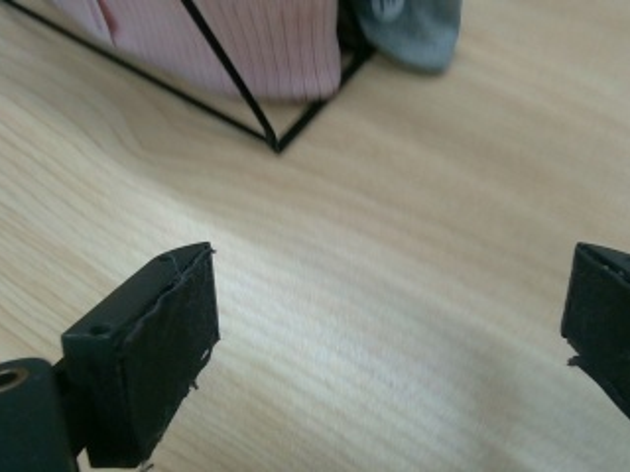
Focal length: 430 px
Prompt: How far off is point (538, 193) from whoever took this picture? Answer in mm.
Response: 147 millimetres

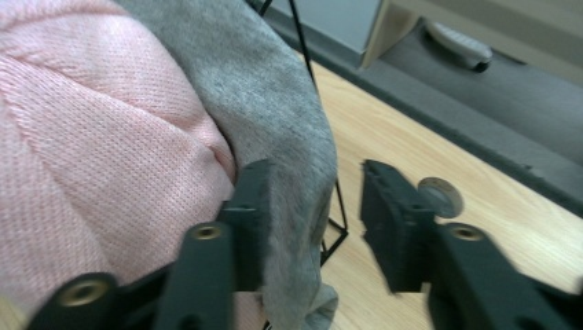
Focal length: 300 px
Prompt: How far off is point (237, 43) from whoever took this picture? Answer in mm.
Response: 119 millimetres

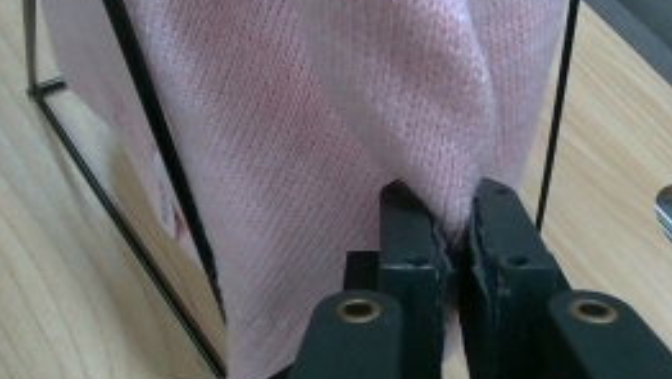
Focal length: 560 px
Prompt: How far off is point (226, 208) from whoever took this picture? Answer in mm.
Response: 111 millimetres

